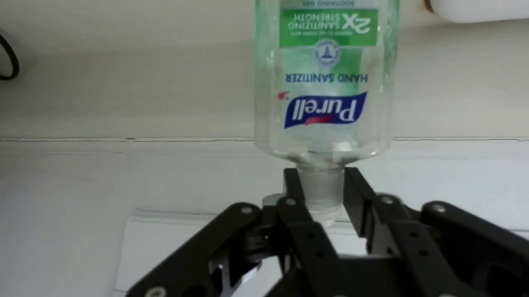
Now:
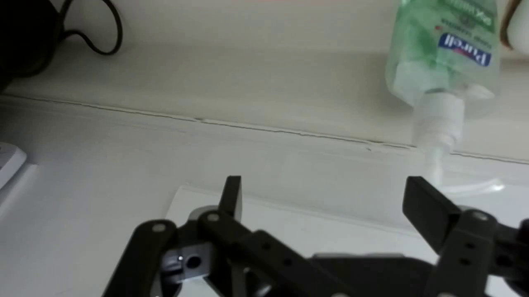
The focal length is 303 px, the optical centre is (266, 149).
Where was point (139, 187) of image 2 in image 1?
[89, 222]
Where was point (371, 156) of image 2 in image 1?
hidden
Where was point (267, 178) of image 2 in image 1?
[213, 192]
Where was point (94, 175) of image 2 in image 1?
[40, 215]
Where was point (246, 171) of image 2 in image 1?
[191, 188]
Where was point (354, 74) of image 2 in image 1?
hidden
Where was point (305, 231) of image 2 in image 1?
hidden
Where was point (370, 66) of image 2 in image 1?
hidden
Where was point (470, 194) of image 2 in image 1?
[405, 178]
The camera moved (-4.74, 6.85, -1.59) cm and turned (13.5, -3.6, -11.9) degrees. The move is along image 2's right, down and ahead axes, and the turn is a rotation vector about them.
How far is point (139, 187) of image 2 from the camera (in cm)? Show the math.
Match in image 1: (89, 222)
Lens distortion: small
Corrected for the turn = (89, 222) rotated by (-13.5, 3.6, 11.9) degrees = (83, 259)
Disparity in y = 259 − 187 = 72 px
Pixels from centre = 259 − 149 = 110 px
Depth = (focal length × move down − pixels from centre × move ahead) / disparity = (303 × 6.85 − 110 × (-1.59)) / 72 = (2075.55 − (-174.9)) / 72 = 2250.45 / 72 = 31.3 cm
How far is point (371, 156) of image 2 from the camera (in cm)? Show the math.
Match in image 1: hidden, so can't triangulate
Depth ≈ 27.3 cm
